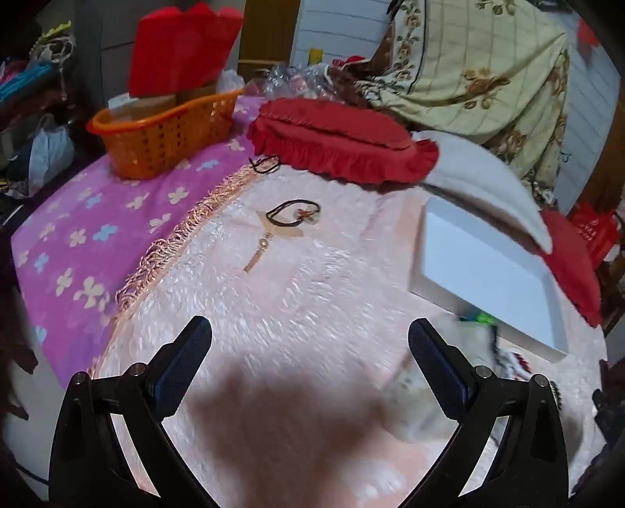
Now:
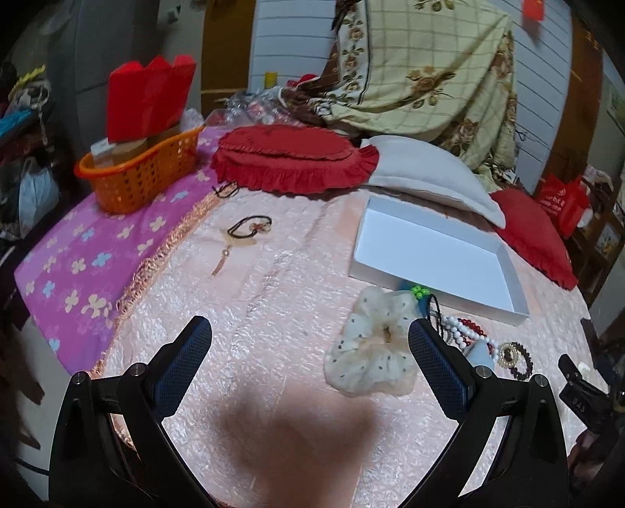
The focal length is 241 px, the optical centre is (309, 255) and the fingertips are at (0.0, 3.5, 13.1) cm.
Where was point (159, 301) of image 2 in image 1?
[171, 299]
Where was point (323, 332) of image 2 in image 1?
[382, 364]
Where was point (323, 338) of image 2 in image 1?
[382, 371]
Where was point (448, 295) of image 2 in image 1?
[506, 326]
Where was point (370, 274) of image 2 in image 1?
[435, 292]
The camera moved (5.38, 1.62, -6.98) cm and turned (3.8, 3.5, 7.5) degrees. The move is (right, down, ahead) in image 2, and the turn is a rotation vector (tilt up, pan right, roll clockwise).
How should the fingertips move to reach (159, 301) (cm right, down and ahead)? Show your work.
In image 1: (171, 299)
Lens distortion: noticeable, but triangulation still works here
Corrected for the turn = (171, 299) rotated by (-3.8, -3.5, -7.5) degrees = (157, 337)
Parallax in y = 337 − 301 = 36 px
Pixels from centre = 337 − 255 = 82 px
Depth = (focal length × move down − pixels from centre × move ahead) ÷ parallax = (241 × 1.62 − 82 × (-6.98)) ÷ 36 = (390.42 − (-572.36)) ÷ 36 = 962.78 ÷ 36 = 26.7 cm
Right of the camera ≈ -19.6 cm
Down from the camera ≈ 6.0 cm
From the fingertips = (right, down, depth) − fingertips = (-19.6, 6.0, 26.7) − (0.0, 3.5, 13.1) = (-19.6, 2.5, 13.6) cm
Is that point where the fingertips would close? no
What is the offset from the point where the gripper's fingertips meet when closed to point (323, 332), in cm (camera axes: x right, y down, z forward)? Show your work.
In image 1: (382, 364)
Lens distortion: too large to triangulate
Depth by eye ≈ 27.1 cm
Right of the camera ≈ 1.7 cm
Down from the camera ≈ 9.0 cm
From the fingertips = (right, down, depth) − fingertips = (1.7, 9.0, 27.1) − (0.0, 3.5, 13.1) = (1.7, 5.5, 14.0) cm
Is that point where the fingertips would close? no
